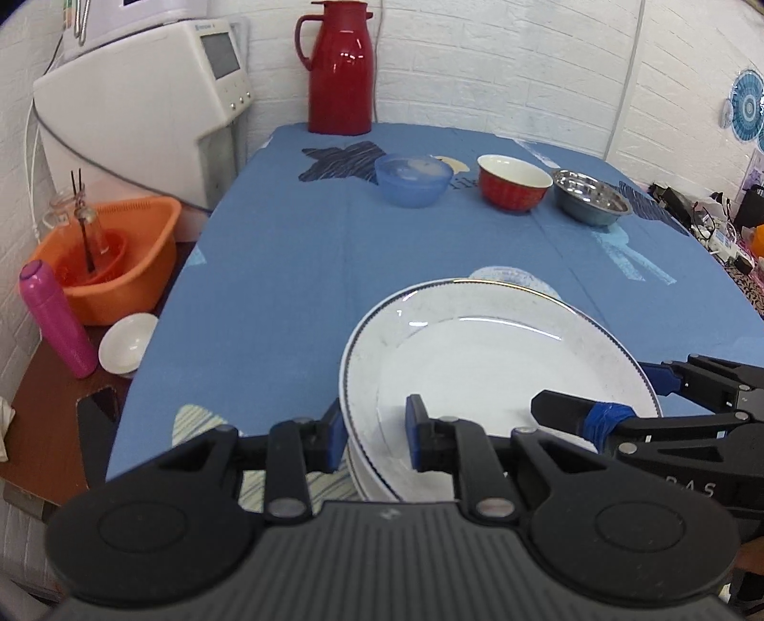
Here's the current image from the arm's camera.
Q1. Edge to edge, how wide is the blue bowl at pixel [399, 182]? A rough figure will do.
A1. 0.09 meters

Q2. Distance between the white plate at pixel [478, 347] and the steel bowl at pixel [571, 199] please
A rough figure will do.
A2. 0.37 meters

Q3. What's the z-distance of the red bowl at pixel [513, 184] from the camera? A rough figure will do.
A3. 0.41 meters

